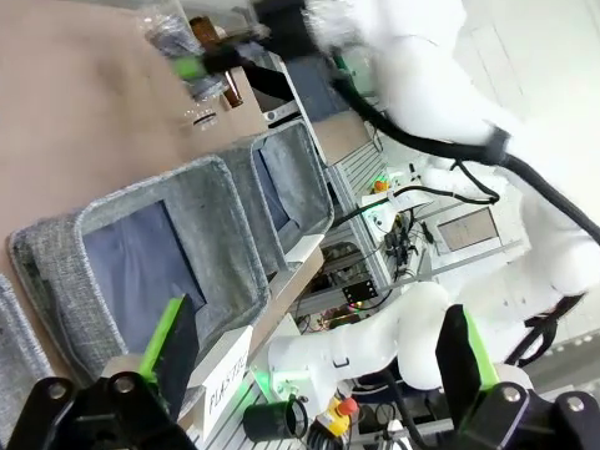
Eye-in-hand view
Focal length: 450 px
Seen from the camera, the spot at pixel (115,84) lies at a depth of 24 inches.
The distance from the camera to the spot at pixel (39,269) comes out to 14 inches.
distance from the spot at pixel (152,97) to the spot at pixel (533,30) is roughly 122 inches
